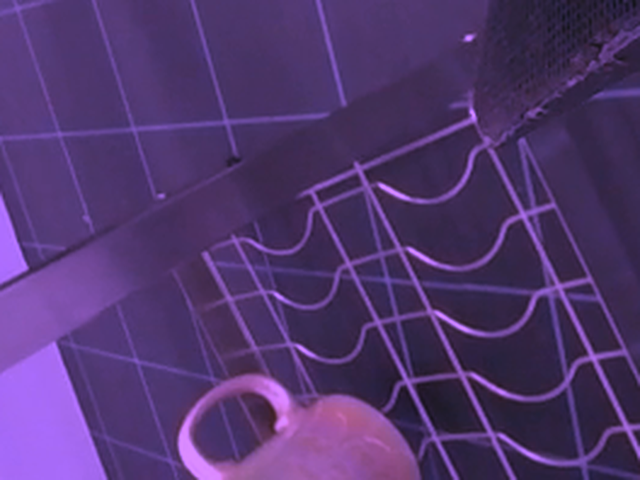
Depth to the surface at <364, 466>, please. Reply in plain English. 53.0 centimetres, roughly.
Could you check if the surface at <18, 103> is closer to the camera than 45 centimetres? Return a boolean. false
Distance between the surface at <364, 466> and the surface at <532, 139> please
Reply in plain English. Just about 21.4 centimetres.
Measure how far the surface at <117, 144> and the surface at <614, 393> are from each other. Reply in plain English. Close to 41.1 centimetres.
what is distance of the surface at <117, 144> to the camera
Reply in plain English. Close to 72.9 centimetres.
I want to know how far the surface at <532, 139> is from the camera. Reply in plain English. Roughly 41.0 centimetres.
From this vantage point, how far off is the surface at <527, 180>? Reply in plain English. 46.5 centimetres or so.
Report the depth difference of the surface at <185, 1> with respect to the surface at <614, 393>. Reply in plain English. The gap is 12.3 centimetres.
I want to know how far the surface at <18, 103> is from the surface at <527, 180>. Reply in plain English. About 49.6 centimetres.
